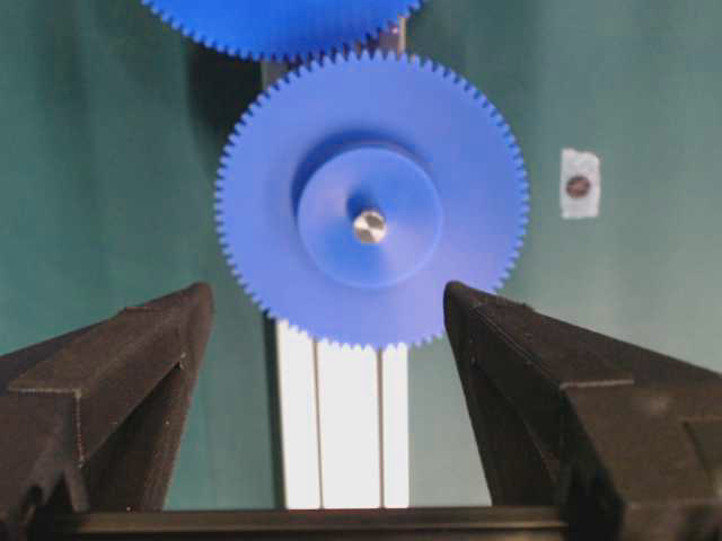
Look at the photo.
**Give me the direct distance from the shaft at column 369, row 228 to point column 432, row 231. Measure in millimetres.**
It comes to 27 millimetres.

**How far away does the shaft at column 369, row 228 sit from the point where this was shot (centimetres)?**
That's 26.7 centimetres.

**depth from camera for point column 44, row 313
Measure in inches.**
Somewhere near 14.4 inches.

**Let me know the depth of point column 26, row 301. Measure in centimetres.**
36.5 centimetres, roughly.

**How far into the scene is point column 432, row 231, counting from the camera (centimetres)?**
Depth: 27.7 centimetres.

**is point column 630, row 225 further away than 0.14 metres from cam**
Yes

